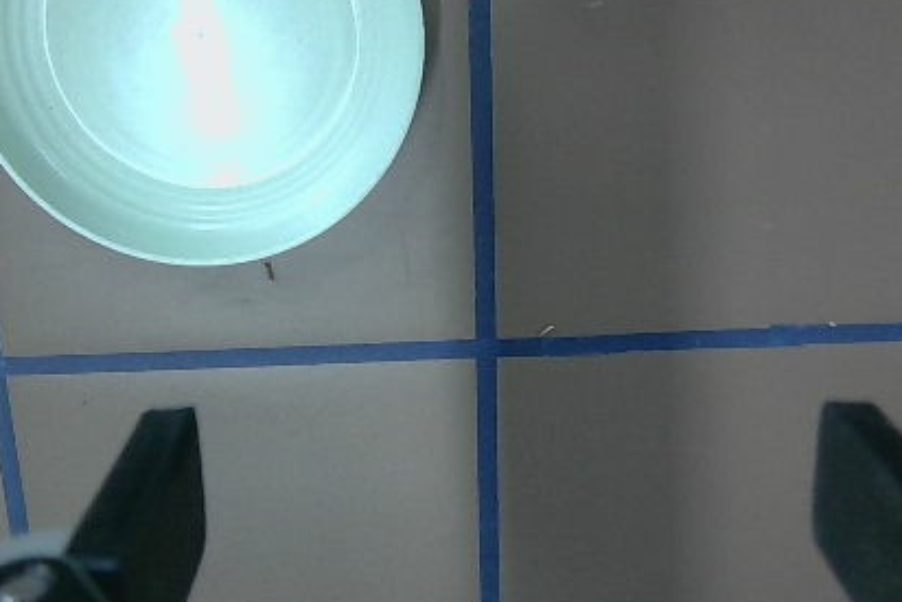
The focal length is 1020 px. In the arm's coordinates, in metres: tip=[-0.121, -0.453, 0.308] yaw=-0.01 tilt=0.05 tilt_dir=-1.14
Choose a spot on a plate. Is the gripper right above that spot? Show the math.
Plate: at (189, 38)
Going straight down, the gripper lands at: (458, 89)
Offset right in the image ~ -0.117 m
Offset up in the image ~ 0.026 m
Image right, in the arm's axes = (cos(yaw), sin(yaw)) = (cos(-0.01), sin(-0.01)) = (1.000, -0.010)
Image up, in the arm's axes = (-sin(yaw), cos(yaw)) = (0.010, 1.000)
Move = offset right * image right + offset up * image up = -0.117 * (1.000, -0.010) + 0.026 * (0.010, 1.000) = (-0.117, 0.027) m
Goal = tip + move = (-0.121, -0.453) + (-0.117, 0.027) = (-0.238, -0.426) m
Distance to move = sqrt((-0.117)**2 + 0.027**2) = 0.120 m
Lined up (within 0.02 m)? 0.120 >= 0.02, so no
